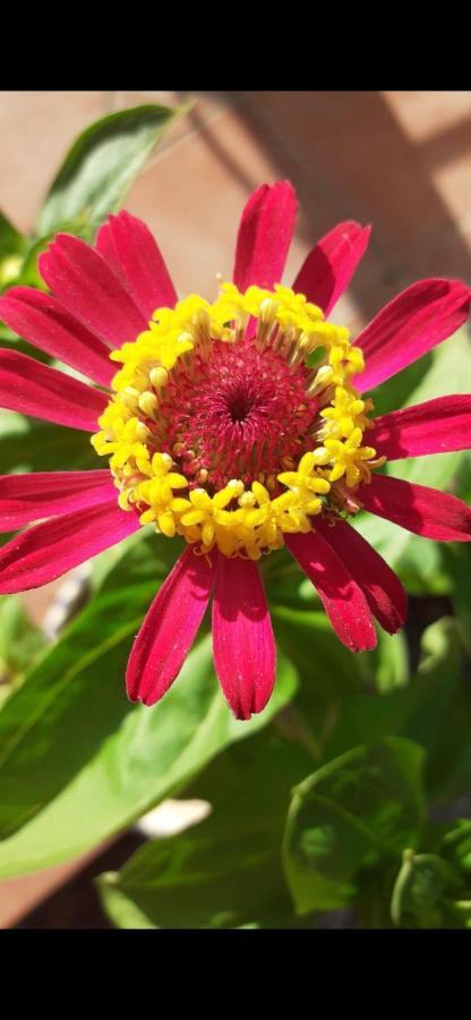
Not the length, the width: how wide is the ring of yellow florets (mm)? 32 mm
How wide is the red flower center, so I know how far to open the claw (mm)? 19 mm
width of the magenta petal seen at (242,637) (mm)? 6 mm
